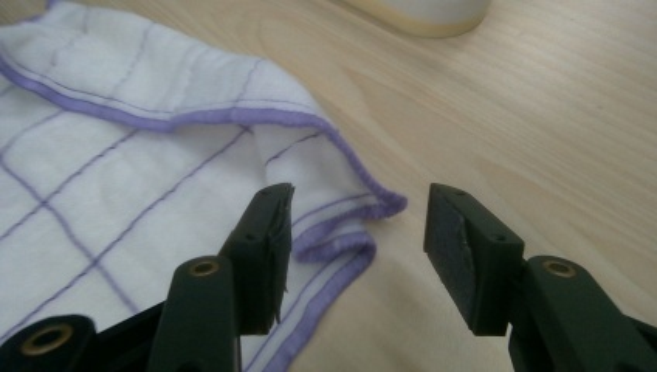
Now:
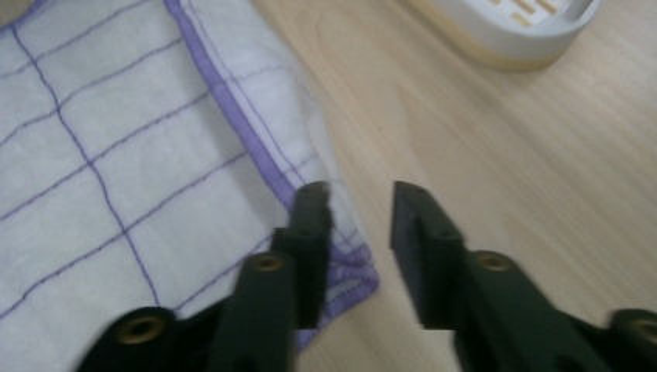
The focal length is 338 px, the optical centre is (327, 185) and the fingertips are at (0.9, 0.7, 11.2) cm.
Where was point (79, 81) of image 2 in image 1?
[20, 125]
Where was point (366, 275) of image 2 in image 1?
[363, 241]
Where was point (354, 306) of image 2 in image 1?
[355, 278]
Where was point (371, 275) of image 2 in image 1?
[367, 240]
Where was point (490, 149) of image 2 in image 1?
[445, 105]
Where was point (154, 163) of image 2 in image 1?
[115, 187]
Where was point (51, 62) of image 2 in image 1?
out of view
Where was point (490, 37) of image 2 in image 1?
[419, 9]
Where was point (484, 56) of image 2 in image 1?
[417, 27]
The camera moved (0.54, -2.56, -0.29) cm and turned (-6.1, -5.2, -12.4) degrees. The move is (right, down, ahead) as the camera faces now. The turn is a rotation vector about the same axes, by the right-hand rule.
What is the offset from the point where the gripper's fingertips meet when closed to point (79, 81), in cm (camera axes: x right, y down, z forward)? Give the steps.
In image 1: (20, 125)
Lens distortion: small
With the camera's turn undone = (20, 125) rotated by (6.1, 5.2, 12.4) degrees = (85, 33)
Parallax in y = 33 - 81 = -48 px
Pixels from centre = 33 - 185 = -152 px
Depth = (focal length * move down - pixels from centre * move ahead) / parallax = (338 * (-2.56) - (-152) * (-0.29)) / (-48) = (-865.28 - 44.08) / (-48) = -909.36 / (-48) = 18.9 cm
Right of the camera: about -14.0 cm
Down from the camera: about -5.9 cm
From the fingertips = (right, down, depth) - fingertips = (-14.0, -5.9, 18.9) - (0.9, 0.7, 11.2) = (-14.9, -6.6, 7.7) cm
Would the fingertips close on that exact spot? no
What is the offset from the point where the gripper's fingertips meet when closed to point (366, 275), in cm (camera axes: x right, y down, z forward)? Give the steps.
In image 1: (363, 241)
Lens distortion: small
With the camera's turn undone = (363, 241) rotated by (6.1, 5.2, 12.4) degrees = (384, 215)
Parallax in y = 215 - 275 = -60 px
Pixels from centre = 215 - 185 = 30 px
Depth = (focal length * move down - pixels from centre * move ahead) / parallax = (338 * (-2.56) - 30 * (-0.29)) / (-60) = (-865.28 - (-8.7)) / (-60) = -856.58 / (-60) = 14.3 cm
Right of the camera = (x - centre x) * depth / focal length = (366 - 327) * 14.3 / 338 = 1.7 cm
Down from the camera = (y - centre y) * depth / focal length = (275 - 185) * 14.3 / 338 = 3.8 cm
From the fingertips = (right, down, depth) - fingertips = (1.7, 3.8, 14.3) - (0.9, 0.7, 11.2) = (0.8, 3.1, 3.1) cm
Would the fingertips close on that exact spot? no
